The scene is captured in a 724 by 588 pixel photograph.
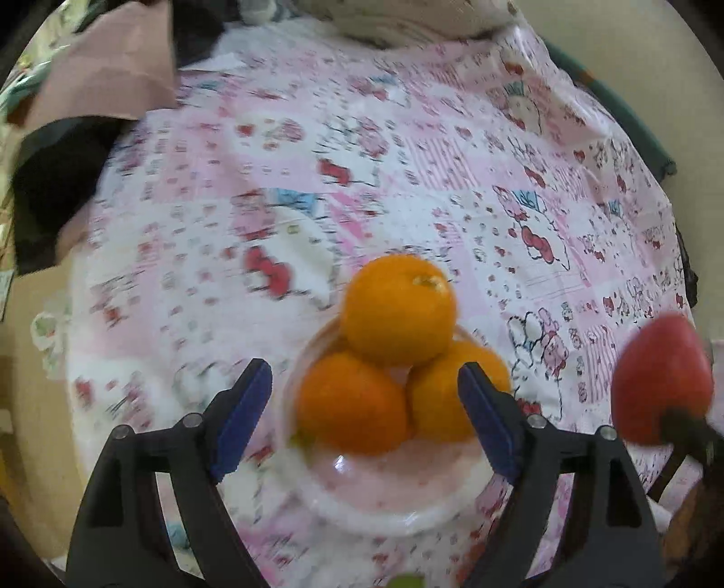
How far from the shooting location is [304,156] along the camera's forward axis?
0.310 meters

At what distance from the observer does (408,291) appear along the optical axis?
170mm

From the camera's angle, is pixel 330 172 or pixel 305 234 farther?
pixel 330 172

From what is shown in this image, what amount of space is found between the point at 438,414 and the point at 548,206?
374mm

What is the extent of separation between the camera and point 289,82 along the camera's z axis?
1.245 ft

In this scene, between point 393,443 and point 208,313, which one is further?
point 208,313

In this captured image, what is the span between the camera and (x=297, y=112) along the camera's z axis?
33.5cm

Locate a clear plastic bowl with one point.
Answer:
(385, 511)

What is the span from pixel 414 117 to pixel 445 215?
0.644ft

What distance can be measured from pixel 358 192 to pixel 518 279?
0.216 meters

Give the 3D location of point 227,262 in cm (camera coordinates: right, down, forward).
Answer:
(-12.7, -2.6, 23.8)

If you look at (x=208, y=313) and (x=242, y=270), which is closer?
(x=208, y=313)

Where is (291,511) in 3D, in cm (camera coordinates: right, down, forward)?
(-5.8, 17.6, 16.4)

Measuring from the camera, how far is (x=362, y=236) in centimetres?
28.2

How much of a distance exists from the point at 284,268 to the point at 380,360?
129 millimetres

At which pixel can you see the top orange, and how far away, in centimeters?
(398, 310), 16.6 centimeters

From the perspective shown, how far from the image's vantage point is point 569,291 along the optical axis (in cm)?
29.6

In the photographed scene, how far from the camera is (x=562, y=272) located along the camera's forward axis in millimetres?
306

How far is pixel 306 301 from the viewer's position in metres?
0.243
